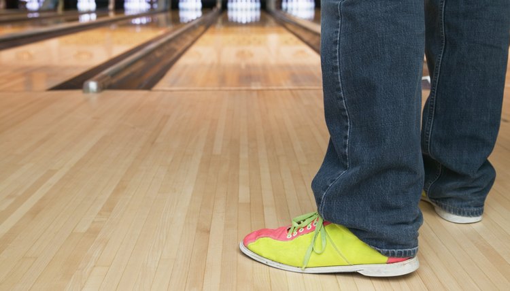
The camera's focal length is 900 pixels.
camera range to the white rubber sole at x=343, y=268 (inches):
60.5
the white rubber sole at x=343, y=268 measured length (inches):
11.6
